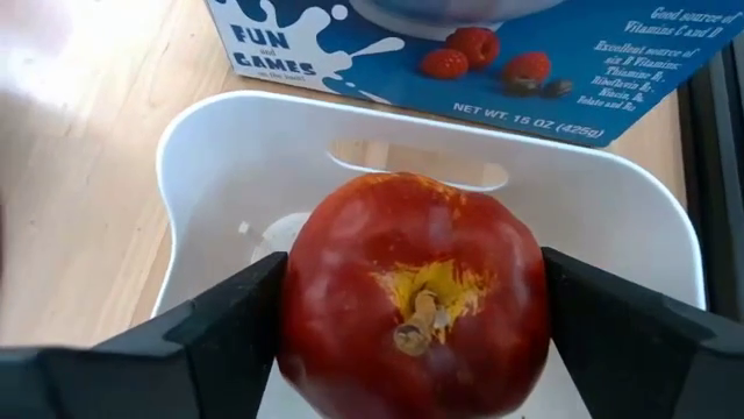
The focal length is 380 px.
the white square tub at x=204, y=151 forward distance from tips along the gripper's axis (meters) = 0.011
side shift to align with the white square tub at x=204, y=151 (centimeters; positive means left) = +5.8
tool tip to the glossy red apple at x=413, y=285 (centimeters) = 3.3
